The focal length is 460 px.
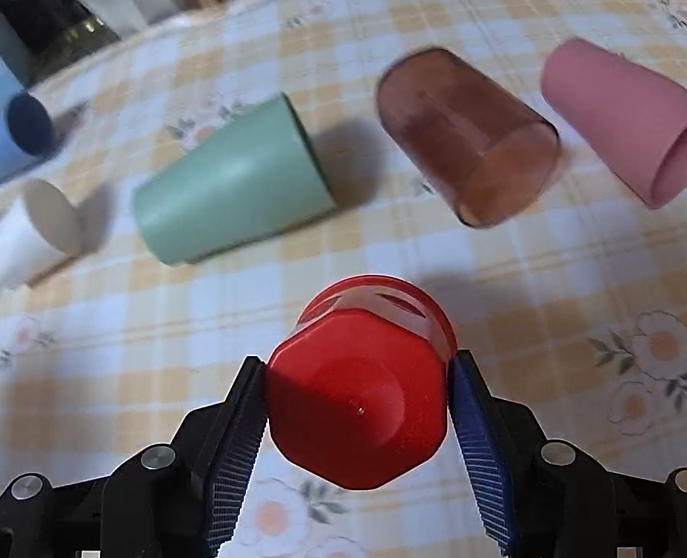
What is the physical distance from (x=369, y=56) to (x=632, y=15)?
26.8 cm

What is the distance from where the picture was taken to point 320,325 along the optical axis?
0.11 m

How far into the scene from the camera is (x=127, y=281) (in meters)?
0.28

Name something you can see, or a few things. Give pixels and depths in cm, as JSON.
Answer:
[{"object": "checked tablecloth", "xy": [512, 284], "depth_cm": 23.2}, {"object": "red cup", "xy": [358, 397], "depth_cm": 11.0}]

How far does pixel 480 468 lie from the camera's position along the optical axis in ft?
0.28

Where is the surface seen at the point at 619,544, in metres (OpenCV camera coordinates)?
(0.049, 0.048, 0.061)

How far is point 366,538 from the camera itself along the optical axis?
0.19 m

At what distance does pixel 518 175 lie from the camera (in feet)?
0.80

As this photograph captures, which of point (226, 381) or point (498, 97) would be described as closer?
point (498, 97)

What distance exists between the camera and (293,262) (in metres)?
0.27

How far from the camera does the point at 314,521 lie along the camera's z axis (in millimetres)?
197

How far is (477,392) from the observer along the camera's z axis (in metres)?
0.10

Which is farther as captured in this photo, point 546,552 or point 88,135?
point 88,135

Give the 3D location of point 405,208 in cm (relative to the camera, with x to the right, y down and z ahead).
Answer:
(3.7, -4.1, 26.8)

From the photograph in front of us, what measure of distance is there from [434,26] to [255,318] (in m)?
0.29

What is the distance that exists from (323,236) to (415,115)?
0.09m

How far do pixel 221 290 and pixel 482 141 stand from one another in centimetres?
16.7
